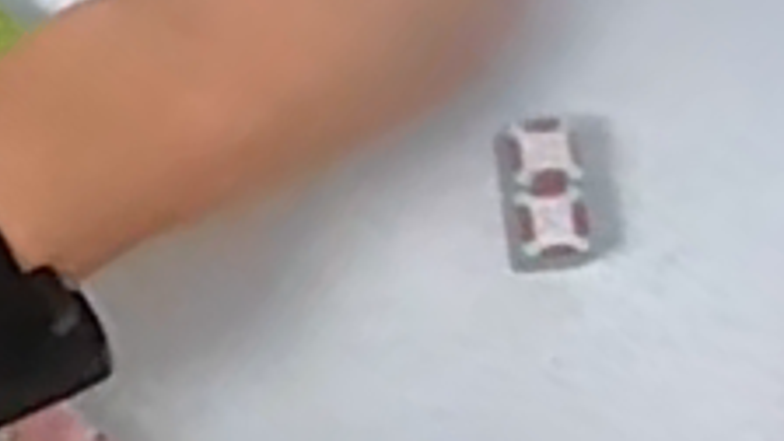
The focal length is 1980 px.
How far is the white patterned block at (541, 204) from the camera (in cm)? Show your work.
Edge pixels: (534, 119), (559, 271)
Physical size ≈ 4.5 cm
Apparent size = √((559 - 534)² + (271 - 119)²) = 154 px
Depth = focal length · physical size / apparent size = 1980 · 4.5 / 154 = 57.9 cm
